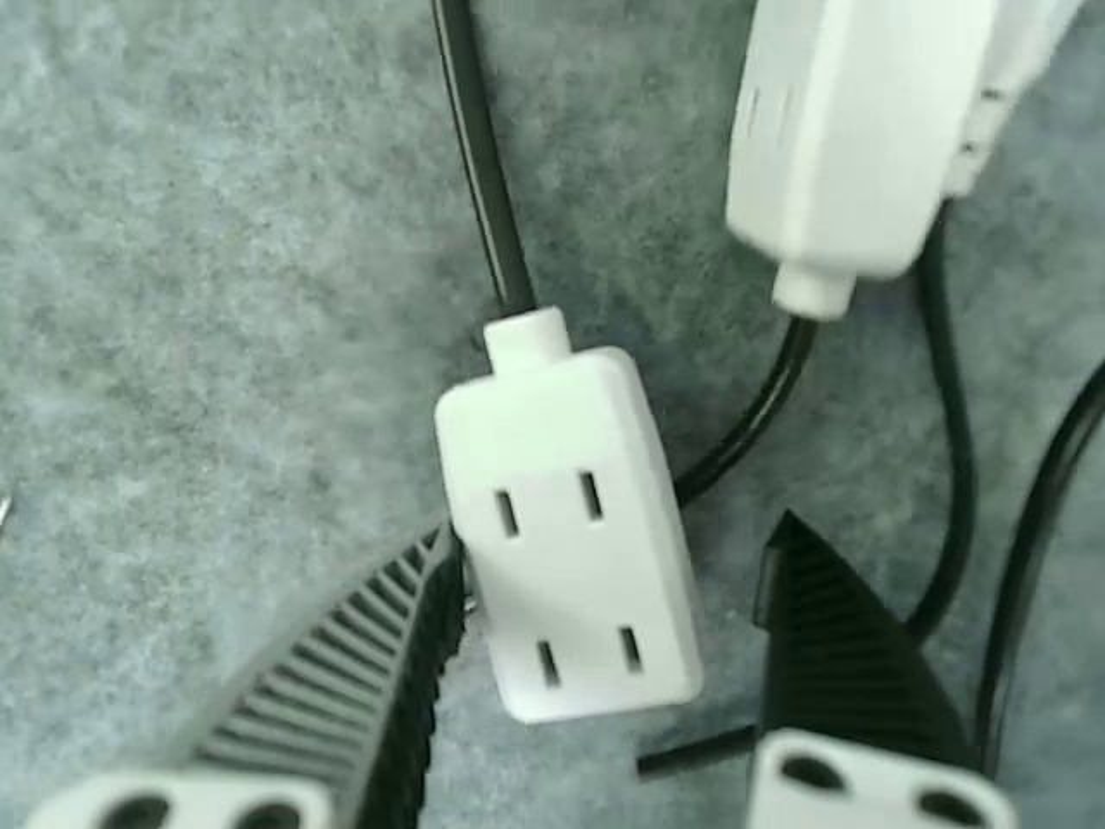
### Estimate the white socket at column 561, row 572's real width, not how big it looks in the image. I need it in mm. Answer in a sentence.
The width of the white socket at column 561, row 572 is 28mm.

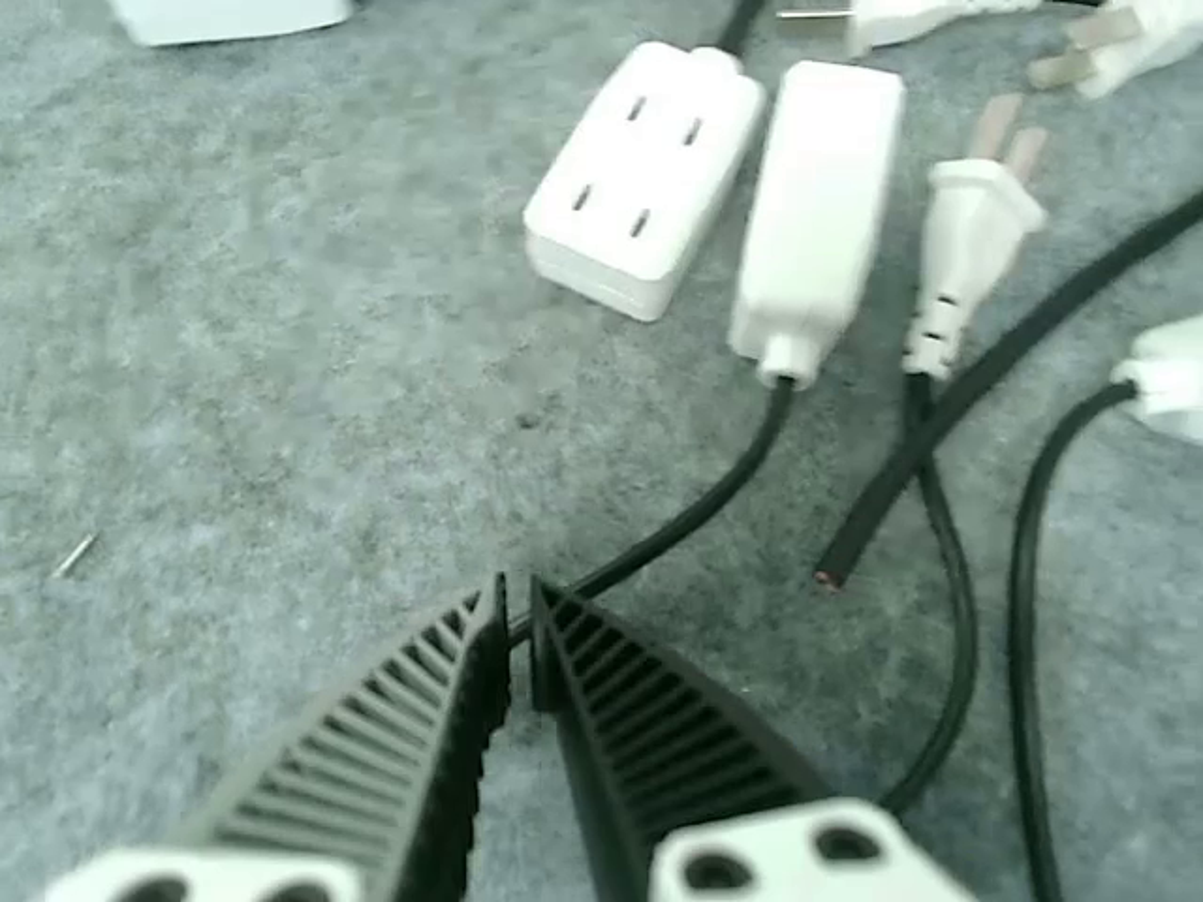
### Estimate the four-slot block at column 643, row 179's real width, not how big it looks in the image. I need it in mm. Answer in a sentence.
The width of the four-slot block at column 643, row 179 is 28mm.

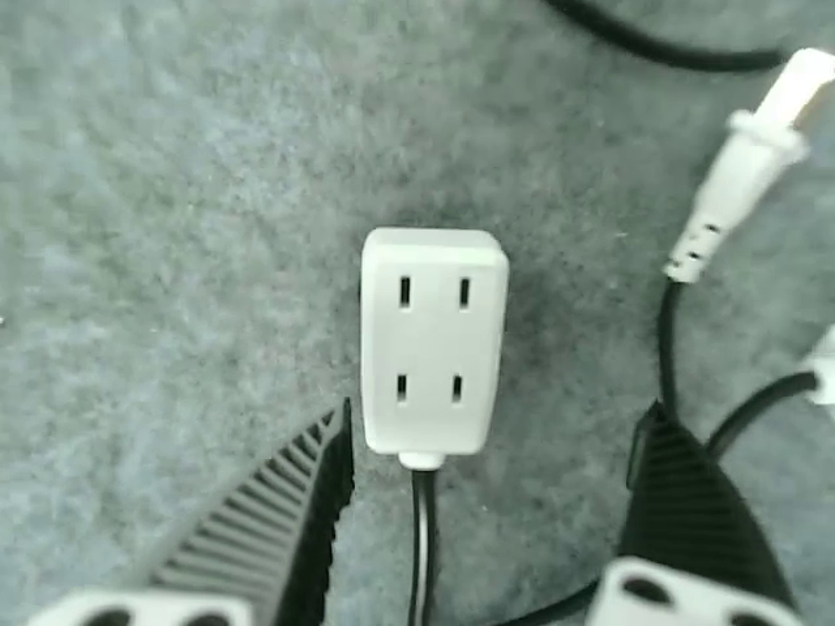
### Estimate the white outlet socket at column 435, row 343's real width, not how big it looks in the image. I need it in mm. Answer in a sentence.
The width of the white outlet socket at column 435, row 343 is 26mm.

